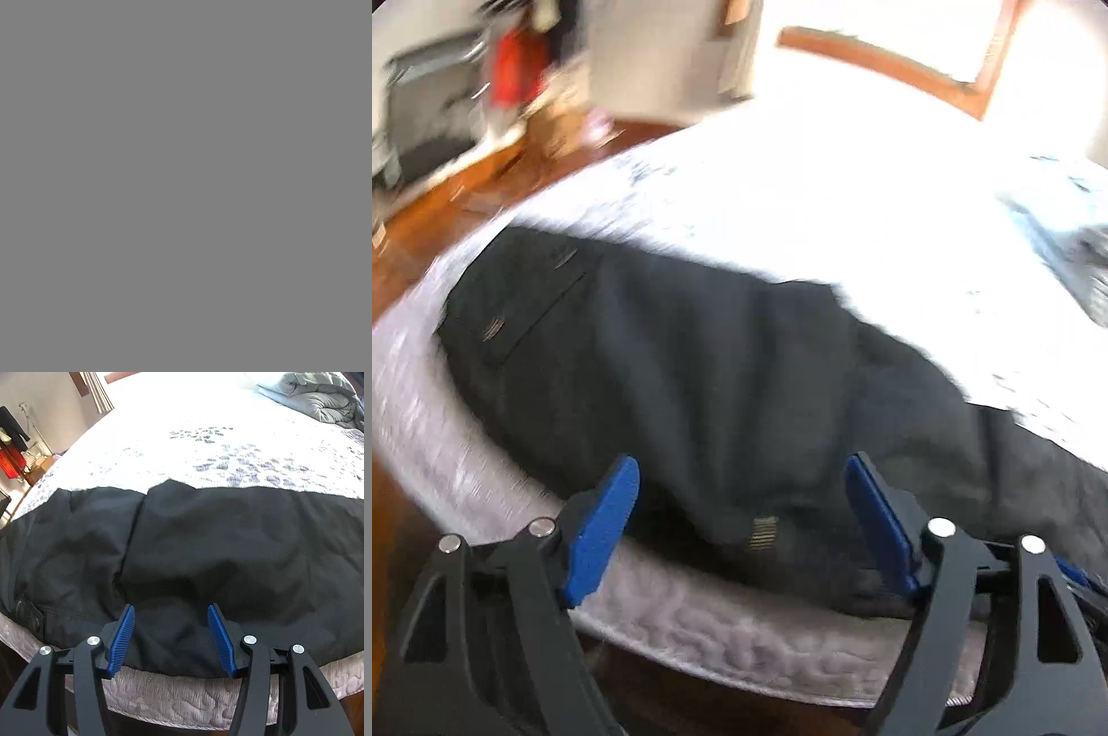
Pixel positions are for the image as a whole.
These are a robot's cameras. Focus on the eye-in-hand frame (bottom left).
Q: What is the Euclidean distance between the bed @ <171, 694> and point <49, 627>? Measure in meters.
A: 0.155 m
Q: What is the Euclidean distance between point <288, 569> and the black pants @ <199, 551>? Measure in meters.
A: 0.085 m
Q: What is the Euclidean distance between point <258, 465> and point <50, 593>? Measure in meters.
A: 0.355 m
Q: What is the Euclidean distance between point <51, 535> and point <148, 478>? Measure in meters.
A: 0.182 m
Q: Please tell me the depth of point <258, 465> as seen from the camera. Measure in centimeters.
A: 24.3 cm
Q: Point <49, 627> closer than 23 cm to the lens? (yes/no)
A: yes
